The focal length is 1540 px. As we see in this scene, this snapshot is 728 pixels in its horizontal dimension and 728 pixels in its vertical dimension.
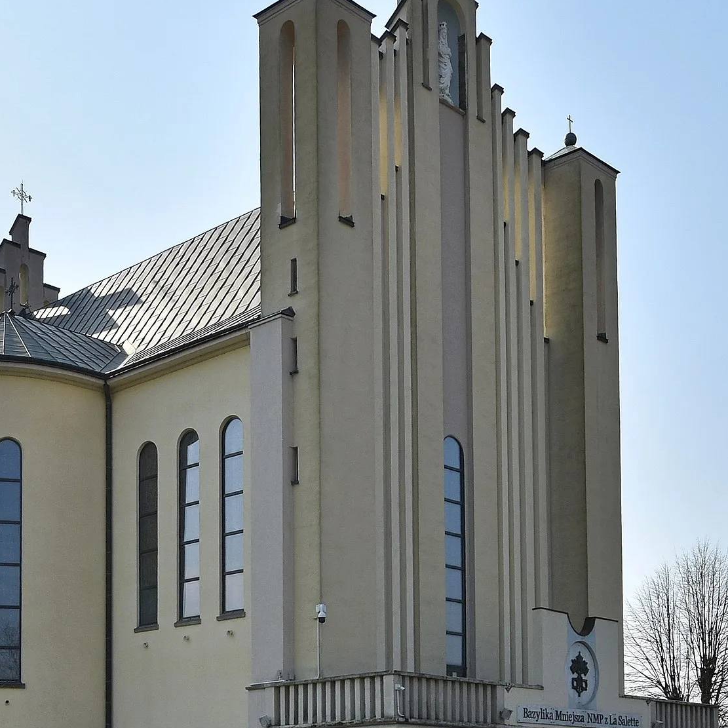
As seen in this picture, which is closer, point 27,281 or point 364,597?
point 364,597

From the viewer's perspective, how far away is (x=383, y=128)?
33995mm

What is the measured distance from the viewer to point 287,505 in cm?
3103

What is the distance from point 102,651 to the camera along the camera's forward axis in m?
34.7

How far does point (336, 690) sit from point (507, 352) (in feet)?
35.1

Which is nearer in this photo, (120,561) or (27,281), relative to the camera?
(120,561)

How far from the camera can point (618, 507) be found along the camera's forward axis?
39.0 meters

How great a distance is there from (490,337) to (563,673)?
787cm

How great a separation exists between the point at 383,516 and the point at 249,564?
2938 millimetres

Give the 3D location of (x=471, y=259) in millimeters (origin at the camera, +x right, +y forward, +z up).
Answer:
(2483, 35955, 2425)

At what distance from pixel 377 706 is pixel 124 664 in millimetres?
8232

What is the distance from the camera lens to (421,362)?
3358 cm

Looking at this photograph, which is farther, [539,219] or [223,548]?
[539,219]

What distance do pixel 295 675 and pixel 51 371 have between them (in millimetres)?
9613

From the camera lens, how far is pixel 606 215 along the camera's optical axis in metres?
40.8

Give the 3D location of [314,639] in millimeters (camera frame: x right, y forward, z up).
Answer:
(-980, 30238, -5425)

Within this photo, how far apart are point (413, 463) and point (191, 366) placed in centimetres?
554

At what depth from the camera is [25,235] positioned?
157 feet

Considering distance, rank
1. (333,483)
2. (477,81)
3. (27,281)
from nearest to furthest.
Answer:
1. (333,483)
2. (477,81)
3. (27,281)

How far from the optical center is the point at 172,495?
3396cm

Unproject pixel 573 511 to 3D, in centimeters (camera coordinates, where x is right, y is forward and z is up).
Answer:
(513, 3804, -362)

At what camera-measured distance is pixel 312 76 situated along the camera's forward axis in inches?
1296

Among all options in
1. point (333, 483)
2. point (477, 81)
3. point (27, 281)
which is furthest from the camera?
point (27, 281)
